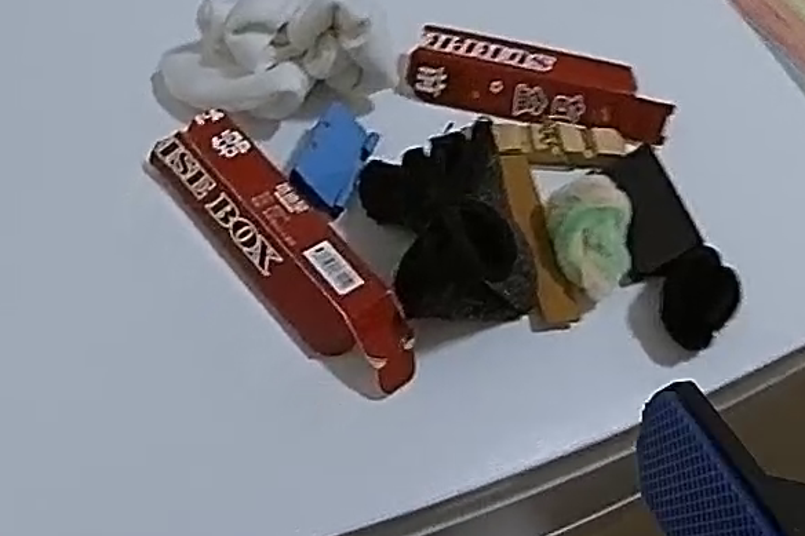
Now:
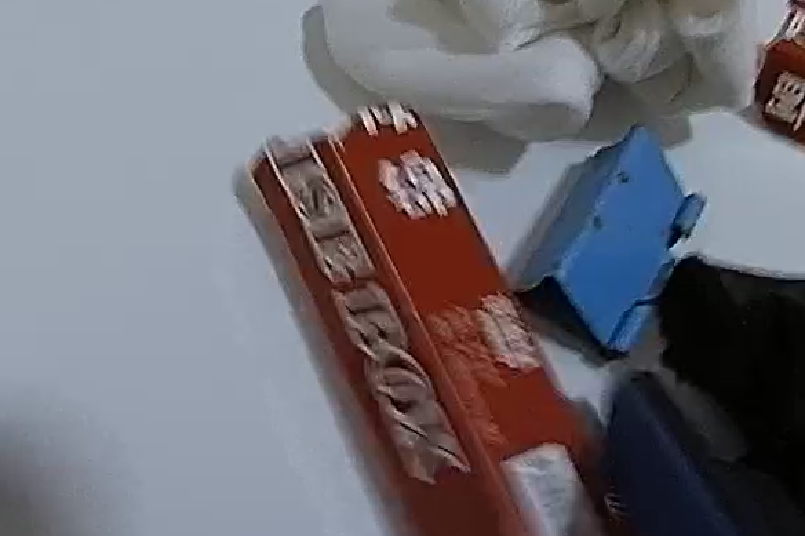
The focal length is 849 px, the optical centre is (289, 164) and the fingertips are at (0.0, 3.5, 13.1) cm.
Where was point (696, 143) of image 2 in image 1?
[376, 110]
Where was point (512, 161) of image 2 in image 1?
[273, 130]
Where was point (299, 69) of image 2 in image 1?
[152, 102]
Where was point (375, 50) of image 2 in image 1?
[191, 83]
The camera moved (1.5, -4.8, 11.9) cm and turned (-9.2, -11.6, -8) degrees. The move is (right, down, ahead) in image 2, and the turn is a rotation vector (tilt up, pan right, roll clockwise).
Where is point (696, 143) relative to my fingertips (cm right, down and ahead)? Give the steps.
In image 1: (376, 110)
Lens distortion: large, but it has little effect on this depth
Without the rotation = (376, 110) rotated by (9.2, 11.6, 8) degrees = (577, -9)
Disparity in y = -9 - 143 = -152 px
Pixels from centre = -9 - 164 = -173 px
Depth = (focal length * move down - pixels from centre * move ahead) / disparity = (849 * (-4.8) - (-173) * 11.9) / (-152) = (-4075.2 - (-2058.7)) / (-152) = -2016.5 / (-152) = 13.3 cm
Right of the camera: about 7.0 cm
Down from the camera: about -0.4 cm
From the fingertips = (right, down, depth) - fingertips = (7.0, -0.4, 13.3) - (0.0, 3.5, 13.1) = (7.0, -3.9, 0.2) cm
Between the fingers? no
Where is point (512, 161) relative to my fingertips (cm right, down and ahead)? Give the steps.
In image 1: (273, 130)
Lens distortion: small
Without the rotation = (273, 130) rotated by (9.2, 11.6, 8) degrees = (463, 0)
Disparity in y = 0 - 161 = -161 px
Pixels from centre = 0 - 164 = -164 px
Depth = (focal length * move down - pixels from centre * move ahead) / disparity = (849 * (-4.8) - (-164) * 11.9) / (-161) = (-4075.2 - (-1951.6)) / (-161) = -2123.6 / (-161) = 13.2 cm
Right of the camera = (x - centre x) * depth / focal length = (512 - 289) * 13.2 / 849 = 3.5 cm
Down from the camera = (y - centre y) * depth / focal length = (161 - 164) * 13.2 / 849 = 0.0 cm
From the fingertips = (right, down, depth) - fingertips = (3.5, 0.0, 13.2) - (0.0, 3.5, 13.1) = (3.5, -3.5, 0.1) cm
Between the fingers? no
